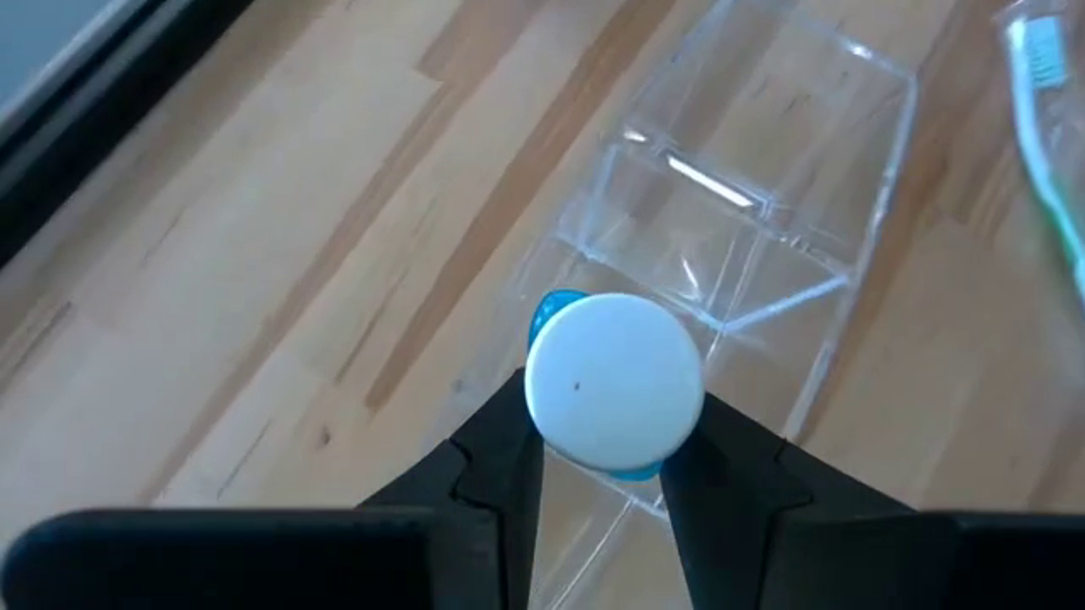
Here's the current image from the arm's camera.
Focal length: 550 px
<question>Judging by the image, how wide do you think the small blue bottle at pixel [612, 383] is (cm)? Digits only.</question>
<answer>2.3</answer>
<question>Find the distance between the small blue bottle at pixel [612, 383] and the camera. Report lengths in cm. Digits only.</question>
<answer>7.1</answer>
